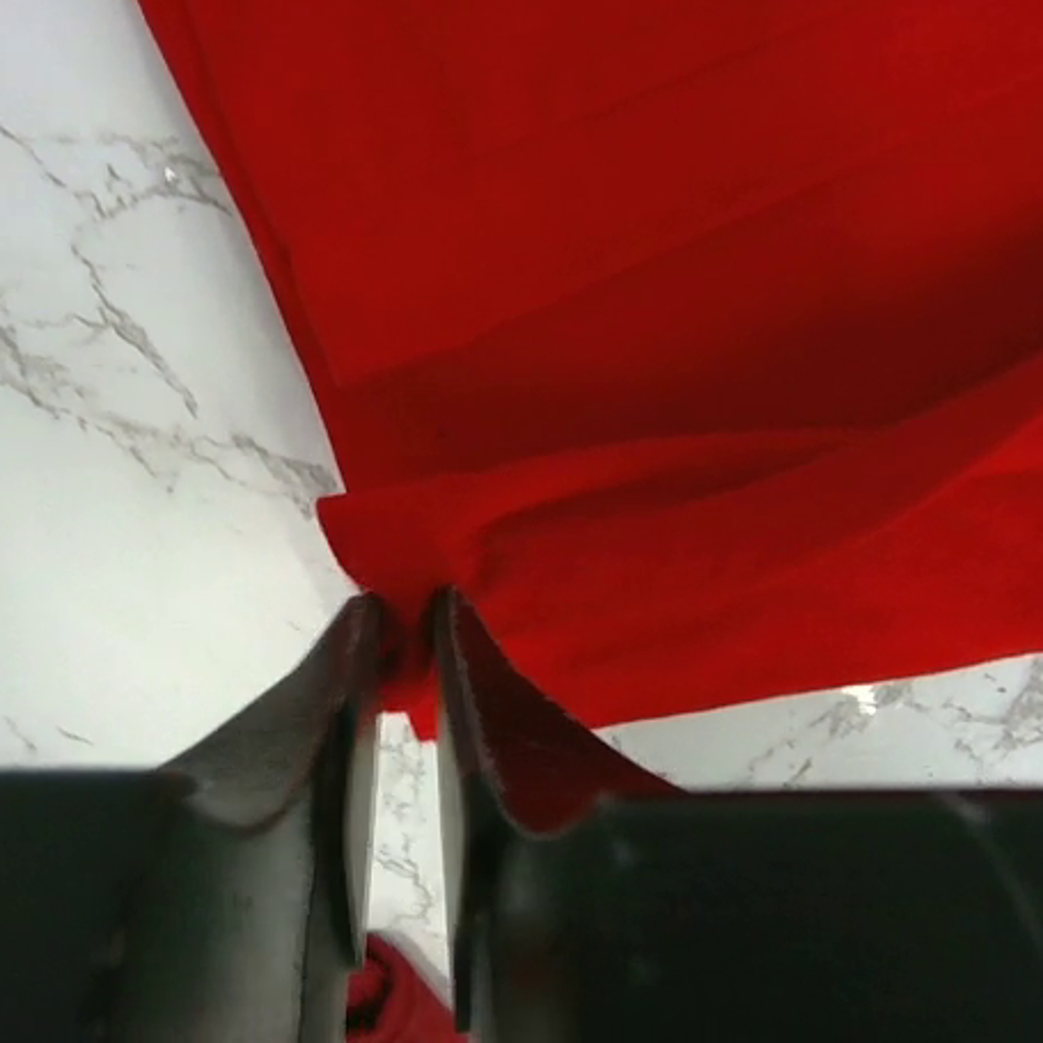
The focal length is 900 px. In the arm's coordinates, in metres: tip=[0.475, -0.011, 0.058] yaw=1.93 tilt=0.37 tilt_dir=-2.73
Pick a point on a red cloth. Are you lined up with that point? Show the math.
Red cloth: pixel (700, 269)
Going straight down, the gripper lands at: (407, 550)
Offset right in the picture ≈ 0.052 m
Offset up in the picture ≈ 0.047 m
Picture right, in the arm's axes = (cos(yaw), sin(yaw)) = (cos(1.93), sin(1.93)) = (-0.352, 0.936)
Picture up, in the arm's axes = (-sin(yaw), cos(yaw)) = (-0.936, -0.352)
Move = offset right * picture right + offset up * picture up = 0.052 * (-0.352, 0.936) + 0.047 * (-0.936, -0.352) = (-0.062, 0.032) m
New position = tip + move = (0.475, -0.011) + (-0.062, 0.032) = (0.413, 0.021) m
Distance to move = sqrt((-0.062)^2 + 0.032^2) = 0.070 m
Lined up (within 0.02 m)? 0.070 >= 0.02, so no
